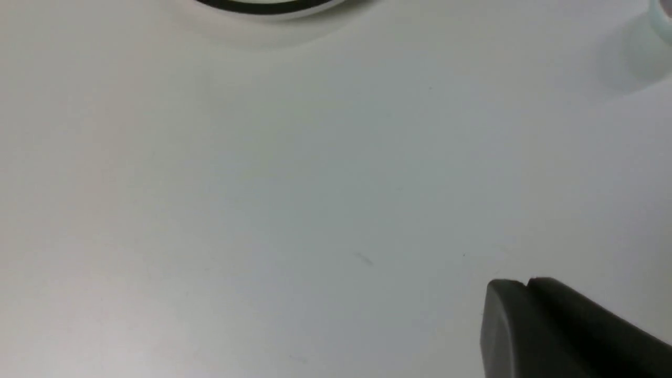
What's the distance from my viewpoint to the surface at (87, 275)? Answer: 27.8 centimeters
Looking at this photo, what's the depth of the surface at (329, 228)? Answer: 27.3 centimeters
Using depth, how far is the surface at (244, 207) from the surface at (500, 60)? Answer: 17.8 centimeters
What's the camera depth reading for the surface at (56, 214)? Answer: 28.9 centimeters
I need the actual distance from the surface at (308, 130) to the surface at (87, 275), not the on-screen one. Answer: 15.5 centimeters
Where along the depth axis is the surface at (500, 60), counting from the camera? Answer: 28.8 centimeters
